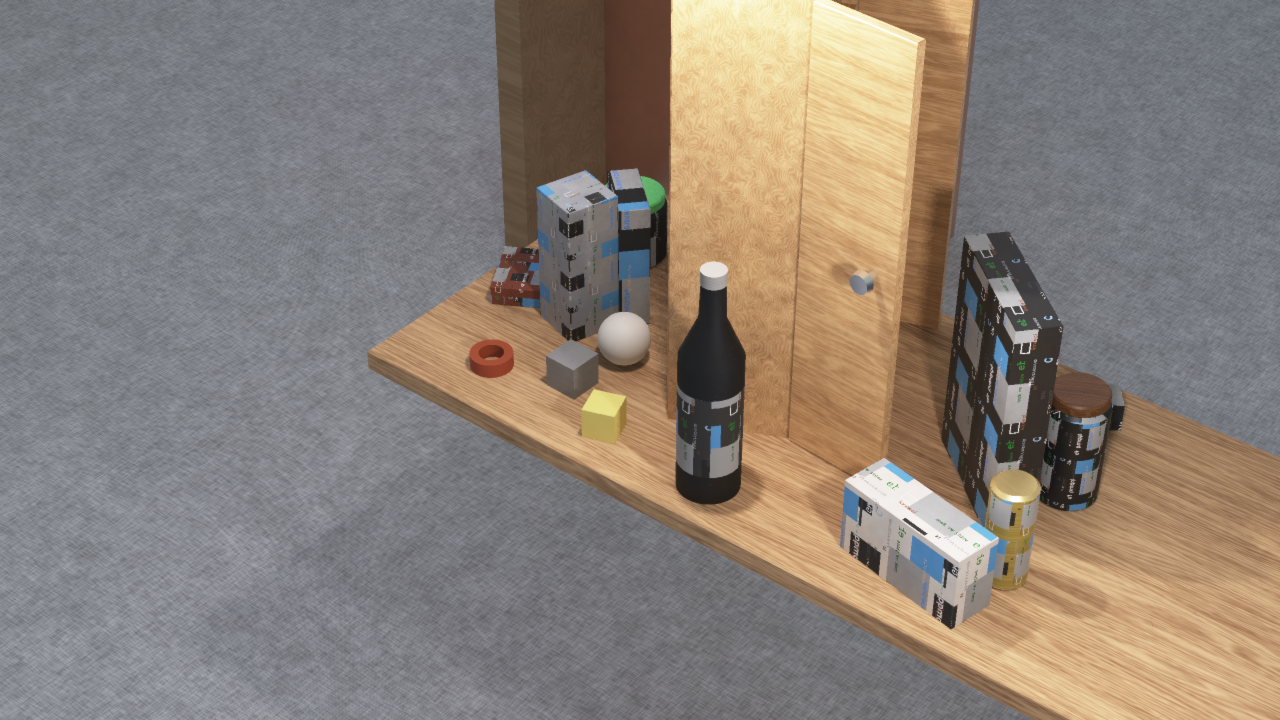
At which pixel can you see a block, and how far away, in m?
(604, 416), 2.483 m

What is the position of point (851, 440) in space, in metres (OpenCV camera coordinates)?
(0.244, 0.093, 2.426)

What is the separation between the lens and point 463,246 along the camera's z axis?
4161mm

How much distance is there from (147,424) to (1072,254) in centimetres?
180.1

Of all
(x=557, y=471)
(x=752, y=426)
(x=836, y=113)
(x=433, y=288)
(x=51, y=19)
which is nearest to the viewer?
(x=836, y=113)

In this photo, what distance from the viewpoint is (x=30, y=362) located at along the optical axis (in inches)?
151.80

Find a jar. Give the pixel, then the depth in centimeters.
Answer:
[1076, 441], 233.8 centimeters

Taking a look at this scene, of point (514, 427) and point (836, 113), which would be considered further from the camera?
point (514, 427)

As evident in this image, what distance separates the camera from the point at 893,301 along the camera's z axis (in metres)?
2.27

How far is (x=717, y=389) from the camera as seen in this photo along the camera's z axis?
2.31m

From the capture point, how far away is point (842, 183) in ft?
7.37

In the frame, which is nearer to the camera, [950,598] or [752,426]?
[950,598]

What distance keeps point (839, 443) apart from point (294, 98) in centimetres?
248.9

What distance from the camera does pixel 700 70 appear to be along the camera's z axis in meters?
2.25

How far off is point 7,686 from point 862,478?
5.083ft

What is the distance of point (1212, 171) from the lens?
438.8 cm

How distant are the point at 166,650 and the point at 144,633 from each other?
2.19 inches

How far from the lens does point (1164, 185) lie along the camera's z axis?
4.34 metres

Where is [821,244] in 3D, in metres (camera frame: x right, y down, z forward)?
(0.199, -0.127, 2.313)
